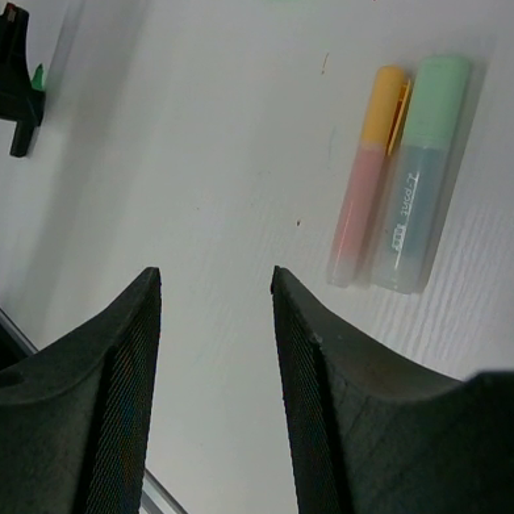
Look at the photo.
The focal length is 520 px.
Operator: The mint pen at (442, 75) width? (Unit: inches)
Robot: I'd estimate 0.9 inches.
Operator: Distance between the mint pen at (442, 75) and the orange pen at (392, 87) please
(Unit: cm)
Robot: The distance is about 2.4 centimetres.
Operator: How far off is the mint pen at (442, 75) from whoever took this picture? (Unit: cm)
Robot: It's about 24.8 centimetres away.
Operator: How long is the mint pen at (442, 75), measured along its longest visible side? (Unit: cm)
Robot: Best guess, 11.6 centimetres.
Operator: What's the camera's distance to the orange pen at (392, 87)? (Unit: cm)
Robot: 26.2 centimetres from the camera.
